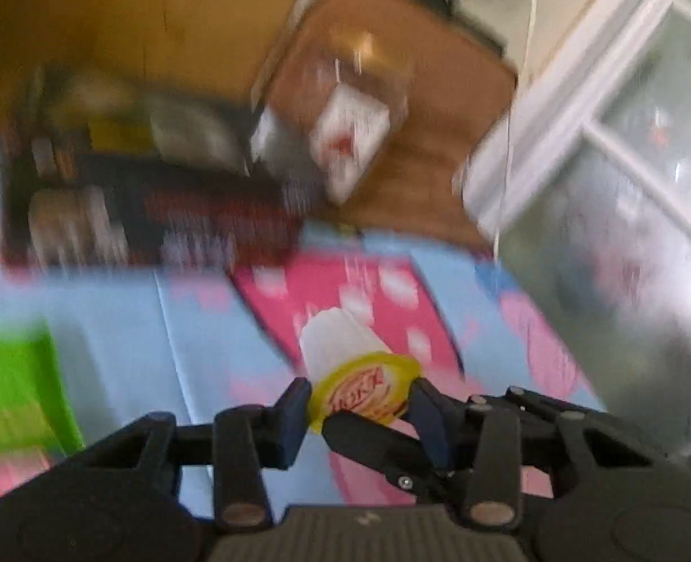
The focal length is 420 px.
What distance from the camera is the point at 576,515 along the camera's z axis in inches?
2.06

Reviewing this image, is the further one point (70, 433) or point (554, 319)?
point (554, 319)

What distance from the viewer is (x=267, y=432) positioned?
9.7cm

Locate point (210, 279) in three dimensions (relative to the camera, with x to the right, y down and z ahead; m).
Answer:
(-0.087, -0.001, 0.262)

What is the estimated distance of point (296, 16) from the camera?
35.5cm

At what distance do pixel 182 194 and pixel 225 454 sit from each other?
0.167 metres

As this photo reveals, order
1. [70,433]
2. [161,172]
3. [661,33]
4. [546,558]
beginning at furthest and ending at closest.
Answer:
1. [661,33]
2. [161,172]
3. [70,433]
4. [546,558]

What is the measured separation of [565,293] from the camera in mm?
552

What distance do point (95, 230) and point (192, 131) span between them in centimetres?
13.3

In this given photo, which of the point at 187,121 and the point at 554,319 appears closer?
the point at 187,121

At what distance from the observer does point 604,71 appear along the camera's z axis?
47.4 cm

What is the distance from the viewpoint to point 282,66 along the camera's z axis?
38.4cm

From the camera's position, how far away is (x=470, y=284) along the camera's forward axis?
0.448 metres

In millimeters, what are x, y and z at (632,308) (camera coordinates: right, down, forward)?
(387, 36, 474)

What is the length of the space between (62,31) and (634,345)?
73.9cm

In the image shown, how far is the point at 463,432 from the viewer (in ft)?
0.310

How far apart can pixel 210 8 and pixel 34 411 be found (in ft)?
1.154

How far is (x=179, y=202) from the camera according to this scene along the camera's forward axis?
0.211m

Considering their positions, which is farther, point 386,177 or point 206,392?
point 386,177

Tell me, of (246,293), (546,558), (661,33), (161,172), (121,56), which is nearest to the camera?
(546,558)

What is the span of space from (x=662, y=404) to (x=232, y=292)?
0.549m

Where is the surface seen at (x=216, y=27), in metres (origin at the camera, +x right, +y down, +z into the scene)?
(-0.124, -0.237, 0.330)

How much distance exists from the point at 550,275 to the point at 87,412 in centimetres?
59.3
